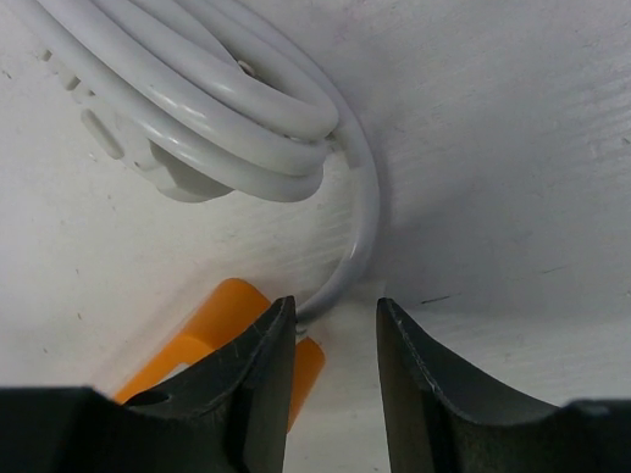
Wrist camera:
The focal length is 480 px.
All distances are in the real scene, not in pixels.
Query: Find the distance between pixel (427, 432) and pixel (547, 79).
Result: 0.084m
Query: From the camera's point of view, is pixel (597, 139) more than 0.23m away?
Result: nope
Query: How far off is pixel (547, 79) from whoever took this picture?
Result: 0.106m
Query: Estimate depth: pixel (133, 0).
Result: 0.104m
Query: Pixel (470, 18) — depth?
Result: 0.106m
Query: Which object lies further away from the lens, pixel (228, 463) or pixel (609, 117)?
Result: pixel (609, 117)
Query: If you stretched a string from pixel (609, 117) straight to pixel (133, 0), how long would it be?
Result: 0.107m
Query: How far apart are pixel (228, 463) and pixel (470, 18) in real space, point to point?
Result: 0.101m
